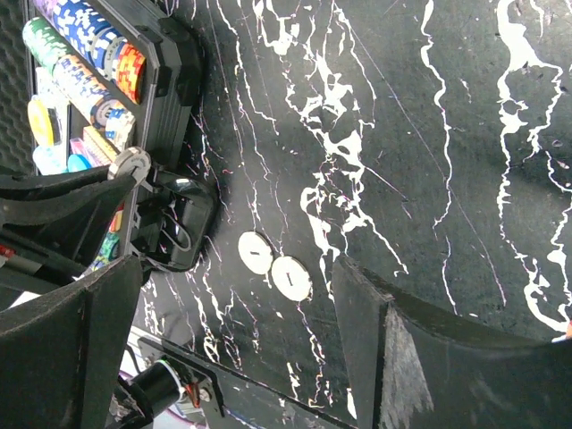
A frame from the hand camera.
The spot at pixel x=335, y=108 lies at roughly 24.8 cm from the camera.
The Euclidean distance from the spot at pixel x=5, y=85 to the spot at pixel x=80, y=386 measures 49.8 cm.
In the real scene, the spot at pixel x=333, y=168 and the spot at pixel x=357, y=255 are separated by 6.3 cm, point to point.
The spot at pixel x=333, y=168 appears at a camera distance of 26.5 cm.
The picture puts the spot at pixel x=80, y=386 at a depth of 9.3 cm.
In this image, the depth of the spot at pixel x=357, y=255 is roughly 27.5 cm.
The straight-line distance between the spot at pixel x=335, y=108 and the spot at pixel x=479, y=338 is 20.0 cm.
